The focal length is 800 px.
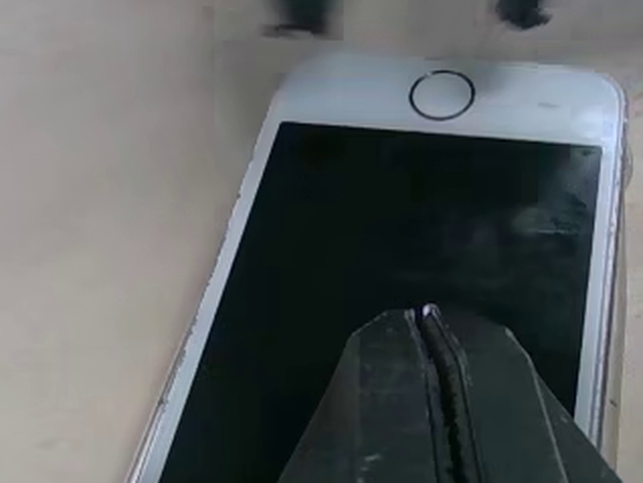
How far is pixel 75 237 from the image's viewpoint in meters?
0.135

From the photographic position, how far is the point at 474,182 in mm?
121

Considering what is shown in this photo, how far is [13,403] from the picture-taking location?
0.384 ft

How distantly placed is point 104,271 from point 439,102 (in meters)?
0.060

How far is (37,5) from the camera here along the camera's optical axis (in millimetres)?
178

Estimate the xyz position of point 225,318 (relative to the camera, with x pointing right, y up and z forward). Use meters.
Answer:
(-0.014, -0.011, 0.115)

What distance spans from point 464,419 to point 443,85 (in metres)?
0.076

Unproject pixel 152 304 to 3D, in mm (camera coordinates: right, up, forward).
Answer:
(-26, -10, 125)

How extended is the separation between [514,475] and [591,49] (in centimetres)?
10.5

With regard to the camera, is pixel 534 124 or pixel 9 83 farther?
pixel 9 83

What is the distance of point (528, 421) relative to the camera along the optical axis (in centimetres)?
6.7

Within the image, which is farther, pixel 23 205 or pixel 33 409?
pixel 23 205

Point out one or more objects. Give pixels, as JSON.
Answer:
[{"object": "white smartphone", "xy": [316, 310]}]

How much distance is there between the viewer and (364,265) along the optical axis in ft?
0.384

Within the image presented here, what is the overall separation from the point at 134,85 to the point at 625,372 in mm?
103

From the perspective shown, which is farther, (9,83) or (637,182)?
(9,83)

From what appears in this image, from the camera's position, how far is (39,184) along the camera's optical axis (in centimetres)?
14.4

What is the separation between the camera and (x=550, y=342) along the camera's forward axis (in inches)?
4.10
